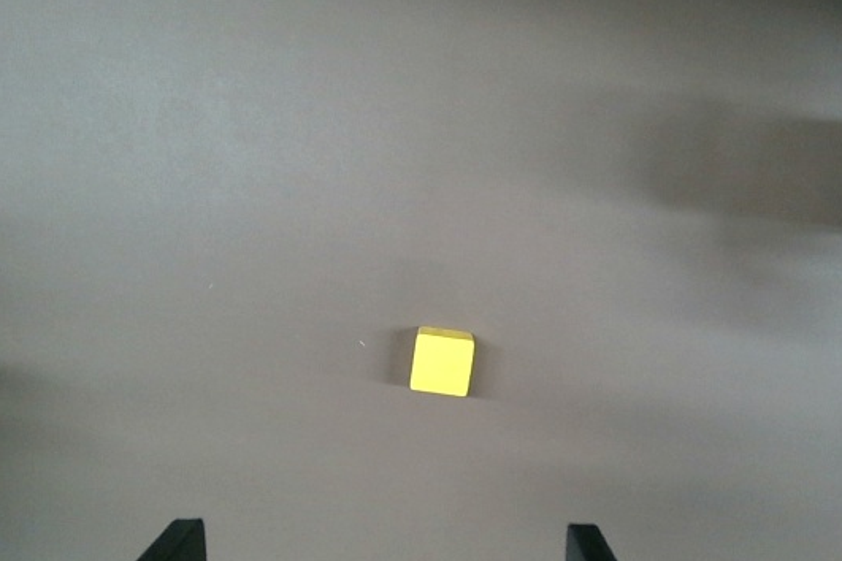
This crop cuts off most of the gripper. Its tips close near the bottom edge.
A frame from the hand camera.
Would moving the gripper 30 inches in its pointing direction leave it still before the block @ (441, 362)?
nope
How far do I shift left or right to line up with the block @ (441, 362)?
right: 0.9 inches
